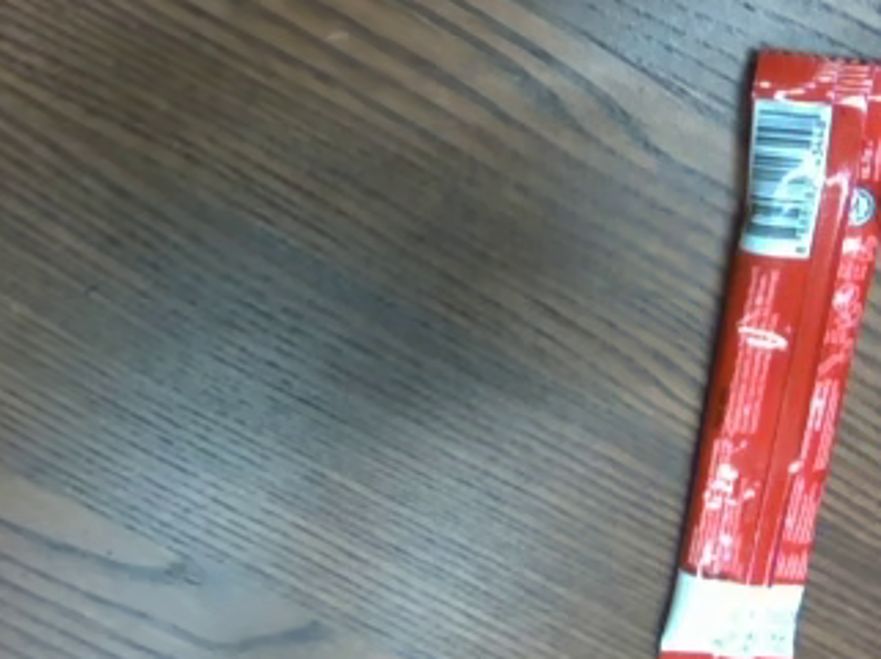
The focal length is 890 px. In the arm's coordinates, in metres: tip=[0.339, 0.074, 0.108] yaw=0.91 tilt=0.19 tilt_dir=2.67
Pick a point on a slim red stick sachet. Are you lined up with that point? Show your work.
Slim red stick sachet: at (835, 105)
Where the gripper would land: (456, 278)
Offset right in the image ~ 0.079 m
Offset up in the image ~ 0.042 m
Image right, in the arm's axes = (cos(yaw), sin(yaw)) = (cos(0.91), sin(0.91)) = (0.614, 0.790)
Image up, in the arm's axes = (-sin(yaw), cos(yaw)) = (-0.790, 0.614)
Move = offset right * image right + offset up * image up = 0.079 * (0.614, 0.790) + 0.042 * (-0.790, 0.614) = (0.015, 0.088) m
Target = tip + move = (0.339, 0.074) + (0.015, 0.088) = (0.354, 0.162) m
Distance to move = sqrt(0.015**2 + 0.088**2) = 0.089 m
Lined up (within 0.02 m)? 0.089 >= 0.02, so no
